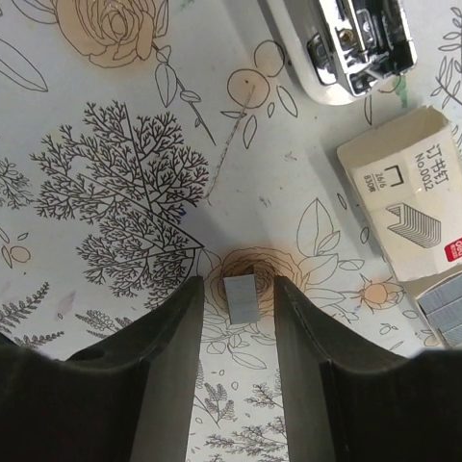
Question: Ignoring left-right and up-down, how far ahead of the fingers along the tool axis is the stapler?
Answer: Roughly 5 millimetres ahead of the tips.

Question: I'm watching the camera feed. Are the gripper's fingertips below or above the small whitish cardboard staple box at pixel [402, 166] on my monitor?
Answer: In the frame, the gripper's fingertips are below the small whitish cardboard staple box at pixel [402, 166].

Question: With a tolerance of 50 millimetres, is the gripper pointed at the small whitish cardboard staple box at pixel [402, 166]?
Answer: no

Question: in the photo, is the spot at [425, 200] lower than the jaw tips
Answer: No.

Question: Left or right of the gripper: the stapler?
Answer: Right, I think.

